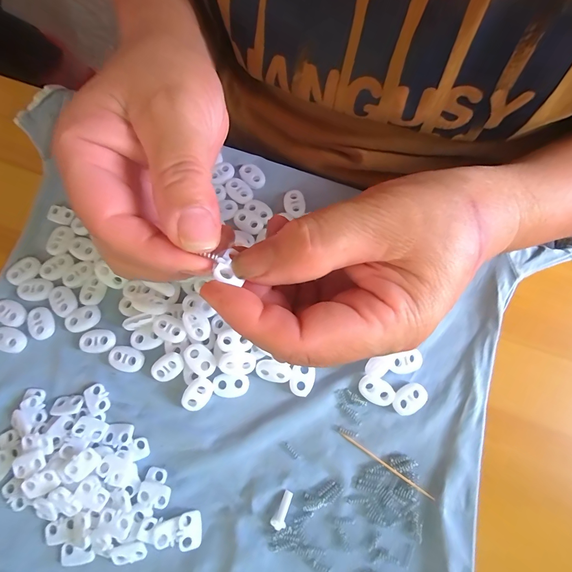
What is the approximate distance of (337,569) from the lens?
17.8cm

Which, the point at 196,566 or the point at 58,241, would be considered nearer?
the point at 196,566

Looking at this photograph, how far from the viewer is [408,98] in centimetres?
17.7

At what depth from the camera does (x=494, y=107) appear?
17.5 cm

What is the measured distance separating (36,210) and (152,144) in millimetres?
176

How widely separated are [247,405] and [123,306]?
0.105 metres

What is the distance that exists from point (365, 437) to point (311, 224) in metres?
0.147

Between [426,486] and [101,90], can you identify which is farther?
[426,486]

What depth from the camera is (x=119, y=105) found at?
0.122 meters

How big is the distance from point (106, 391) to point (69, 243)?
0.108m

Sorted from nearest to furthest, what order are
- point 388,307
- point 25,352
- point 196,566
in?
point 388,307, point 196,566, point 25,352

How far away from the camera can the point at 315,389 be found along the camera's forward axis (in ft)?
0.652

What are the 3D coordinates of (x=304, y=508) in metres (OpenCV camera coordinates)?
(0.011, 0.129, 0.185)

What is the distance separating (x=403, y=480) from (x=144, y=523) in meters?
0.151

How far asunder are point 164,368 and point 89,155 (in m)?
0.129

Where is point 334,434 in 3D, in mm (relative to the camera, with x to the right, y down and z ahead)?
(30, 92, 197)

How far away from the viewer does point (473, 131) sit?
0.634 ft

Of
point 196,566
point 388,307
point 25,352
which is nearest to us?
point 388,307

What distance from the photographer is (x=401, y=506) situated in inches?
7.27

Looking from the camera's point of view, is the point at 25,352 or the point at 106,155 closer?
the point at 106,155

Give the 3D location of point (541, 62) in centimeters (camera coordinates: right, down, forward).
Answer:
(12.1, -10.6, 15.1)

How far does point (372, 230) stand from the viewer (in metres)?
0.114

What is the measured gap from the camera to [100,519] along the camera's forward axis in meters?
0.179
